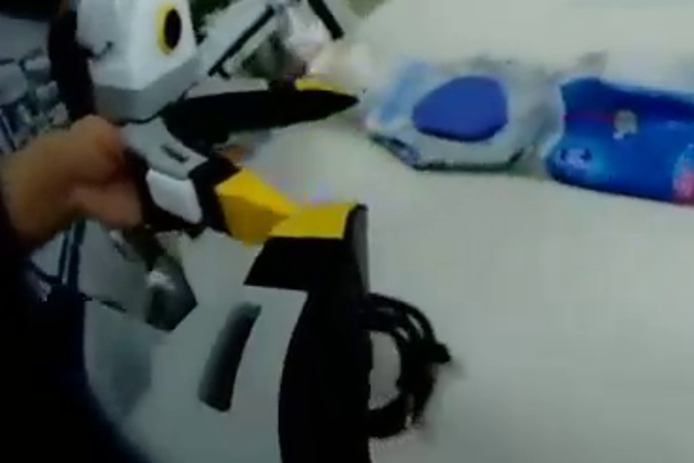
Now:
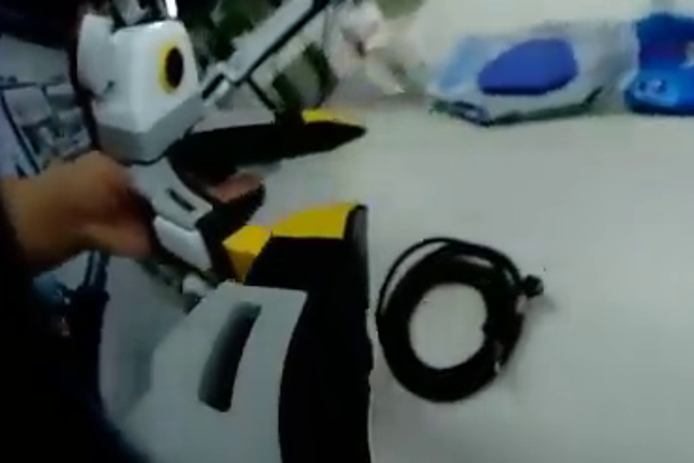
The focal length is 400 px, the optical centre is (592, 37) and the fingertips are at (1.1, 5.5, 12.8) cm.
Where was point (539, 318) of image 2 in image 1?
[449, 382]
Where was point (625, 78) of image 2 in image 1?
[548, 141]
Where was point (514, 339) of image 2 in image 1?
[426, 397]
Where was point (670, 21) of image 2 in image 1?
[599, 87]
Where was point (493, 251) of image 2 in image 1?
[411, 307]
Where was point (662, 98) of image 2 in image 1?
[585, 170]
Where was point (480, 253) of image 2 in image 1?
[399, 309]
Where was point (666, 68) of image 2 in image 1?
[593, 136]
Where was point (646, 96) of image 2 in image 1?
[567, 166]
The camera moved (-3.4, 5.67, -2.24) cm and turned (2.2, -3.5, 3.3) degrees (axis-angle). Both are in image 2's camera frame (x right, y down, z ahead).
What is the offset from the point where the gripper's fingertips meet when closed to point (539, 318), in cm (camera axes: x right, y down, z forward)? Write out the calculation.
In image 1: (449, 382)
Lens distortion: too large to triangulate
Estimated depth: about 17.7 cm
Right of the camera: about -2.9 cm
Down from the camera: about 15.3 cm
Offset = (right, down, depth) - fingertips = (-2.9, 15.3, 17.7) - (1.1, 5.5, 12.8) = (-4.0, 9.8, 4.9) cm
Would closing now pinch that exact spot? no
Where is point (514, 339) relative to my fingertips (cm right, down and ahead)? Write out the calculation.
In image 1: (426, 397)
Lens distortion: too large to triangulate
Estimated depth: about 16.2 cm
Right of the camera: about -4.1 cm
Down from the camera: about 15.8 cm
Offset = (right, down, depth) - fingertips = (-4.1, 15.8, 16.2) - (1.1, 5.5, 12.8) = (-5.2, 10.3, 3.4) cm
Would closing now pinch that exact spot? no
